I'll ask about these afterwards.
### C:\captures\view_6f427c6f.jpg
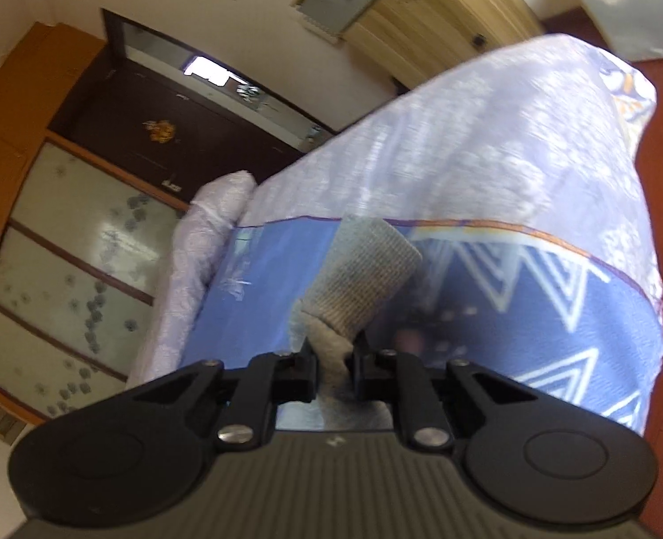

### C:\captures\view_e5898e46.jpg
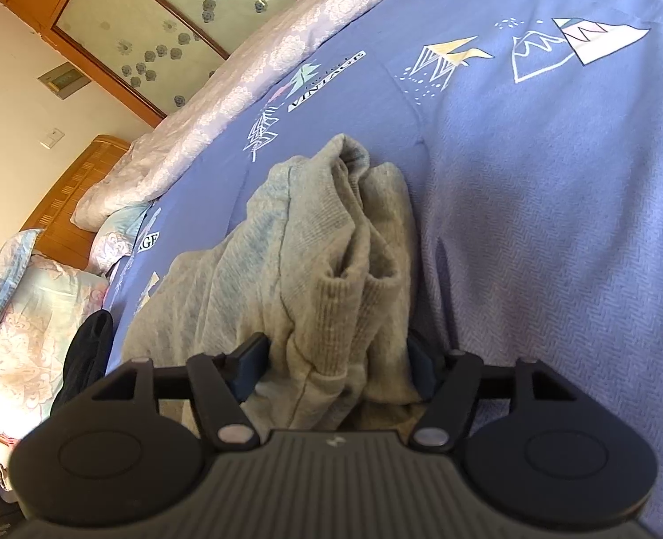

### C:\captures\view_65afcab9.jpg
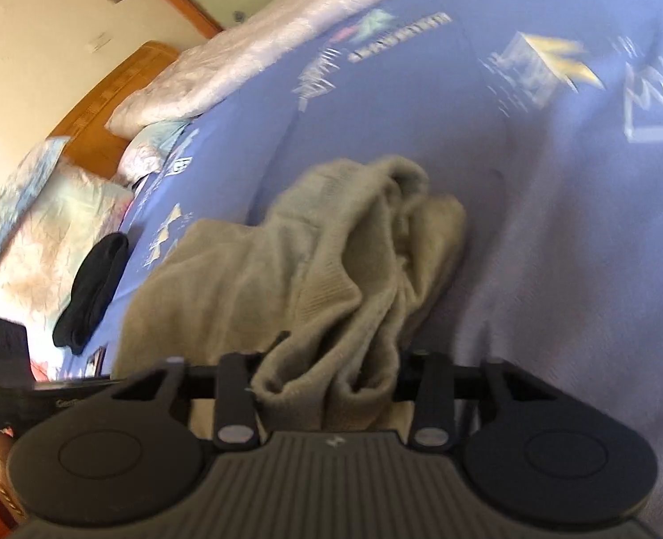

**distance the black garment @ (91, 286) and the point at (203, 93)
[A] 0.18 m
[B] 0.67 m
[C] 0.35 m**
B

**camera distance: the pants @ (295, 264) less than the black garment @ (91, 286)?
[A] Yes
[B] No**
A

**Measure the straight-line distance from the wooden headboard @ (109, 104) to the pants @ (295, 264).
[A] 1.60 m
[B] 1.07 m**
A

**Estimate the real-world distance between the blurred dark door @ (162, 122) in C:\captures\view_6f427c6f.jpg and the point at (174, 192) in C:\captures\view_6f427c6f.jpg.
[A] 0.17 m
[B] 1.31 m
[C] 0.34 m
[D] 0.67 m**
D

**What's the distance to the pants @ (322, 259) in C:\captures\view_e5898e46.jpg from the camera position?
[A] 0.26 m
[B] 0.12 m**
B

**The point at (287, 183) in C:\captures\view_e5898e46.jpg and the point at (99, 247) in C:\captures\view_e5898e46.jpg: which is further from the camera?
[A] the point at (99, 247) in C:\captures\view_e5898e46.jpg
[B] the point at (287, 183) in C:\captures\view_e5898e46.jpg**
A

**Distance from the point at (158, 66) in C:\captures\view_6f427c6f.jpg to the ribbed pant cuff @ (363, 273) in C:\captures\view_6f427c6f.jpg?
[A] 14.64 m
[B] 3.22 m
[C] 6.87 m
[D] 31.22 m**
B

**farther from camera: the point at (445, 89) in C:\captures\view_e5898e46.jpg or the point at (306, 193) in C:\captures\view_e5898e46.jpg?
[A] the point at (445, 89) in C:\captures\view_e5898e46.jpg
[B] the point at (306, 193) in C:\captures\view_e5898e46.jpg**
A

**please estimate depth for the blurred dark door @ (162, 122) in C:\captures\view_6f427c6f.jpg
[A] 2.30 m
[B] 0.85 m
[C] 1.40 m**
A

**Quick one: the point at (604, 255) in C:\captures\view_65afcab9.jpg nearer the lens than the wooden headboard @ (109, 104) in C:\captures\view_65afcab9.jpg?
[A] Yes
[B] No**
A

